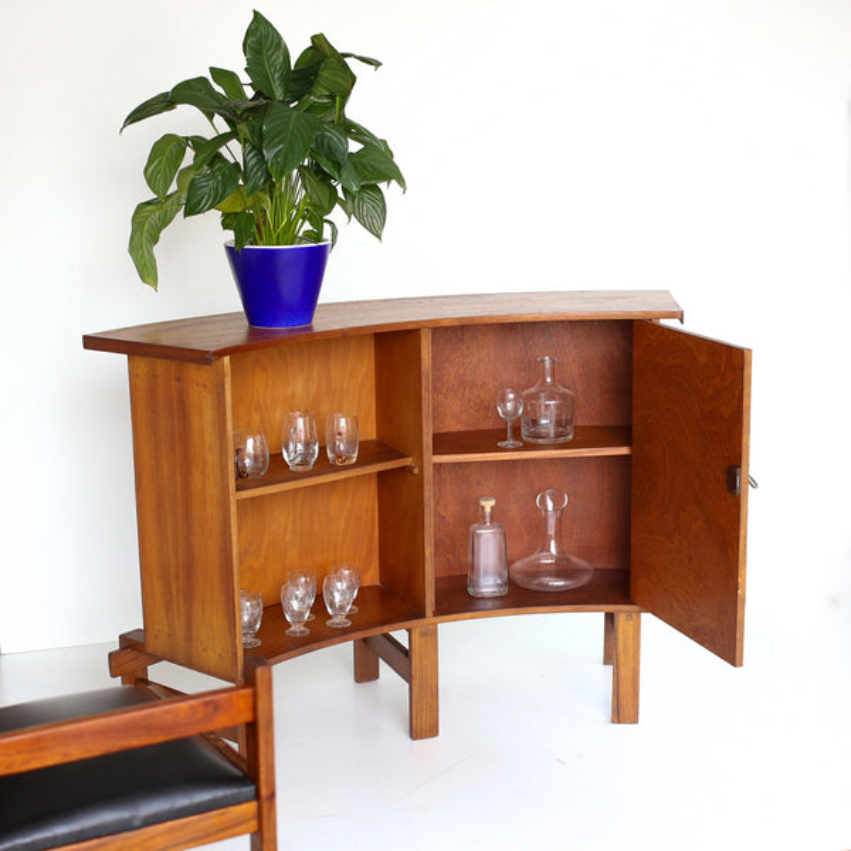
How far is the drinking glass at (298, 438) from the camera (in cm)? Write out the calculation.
Endpoints: (300, 412), (300, 471)
Physical size ≈ 15.3 cm
Apparent size = 471 - 412 = 59 px
Focal length ≈ 1230 px
Distance from the camera = focal length · physical size / apparent size = 1230 · 15.3 / 59 = 319.0 cm
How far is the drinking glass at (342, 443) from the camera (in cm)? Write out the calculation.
Endpoints: (342, 412), (342, 466)
Physical size ≈ 13.8 cm
Apparent size = 466 - 412 = 54 px
Distance from the camera = focal length · physical size / apparent size = 1230 · 13.8 / 54 = 314.3 cm
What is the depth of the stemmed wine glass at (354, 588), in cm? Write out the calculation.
Endpoints: (337, 563), (356, 613)
Physical size ≈ 14.2 cm
Apparent size = √((356 - 337)² + (613 - 563)²) = 53 px
Distance from the camera = focal length · physical size / apparent size = 1230 · 14.2 / 53 = 329.5 cm
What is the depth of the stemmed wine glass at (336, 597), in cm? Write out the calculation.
Endpoints: (338, 573), (338, 628)
Physical size ≈ 14.7 cm
Apparent size = 628 - 573 = 55 px
Distance from the camera = focal length · physical size / apparent size = 1230 · 14.7 / 55 = 328.7 cm
